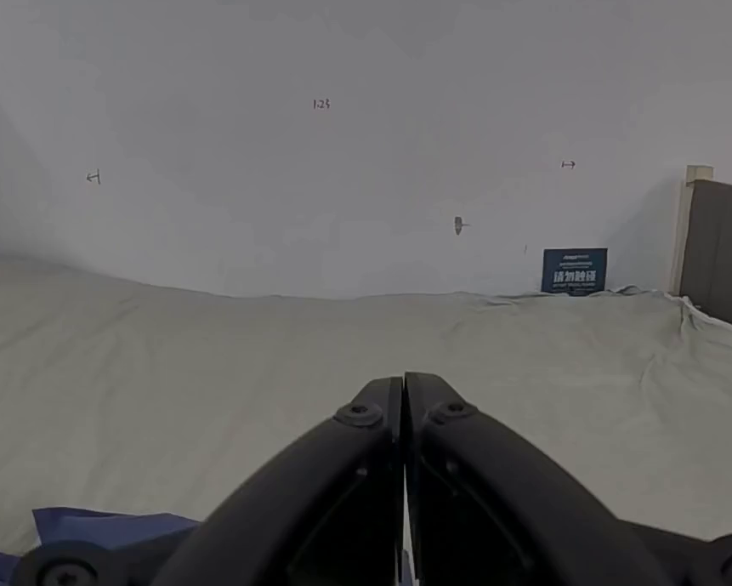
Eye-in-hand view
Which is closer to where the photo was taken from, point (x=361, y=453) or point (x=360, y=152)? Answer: Point (x=361, y=453).
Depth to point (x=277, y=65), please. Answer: 1.034 meters.
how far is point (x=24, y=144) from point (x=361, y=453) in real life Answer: 1.523 meters.
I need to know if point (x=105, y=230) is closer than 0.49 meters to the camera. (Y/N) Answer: N.
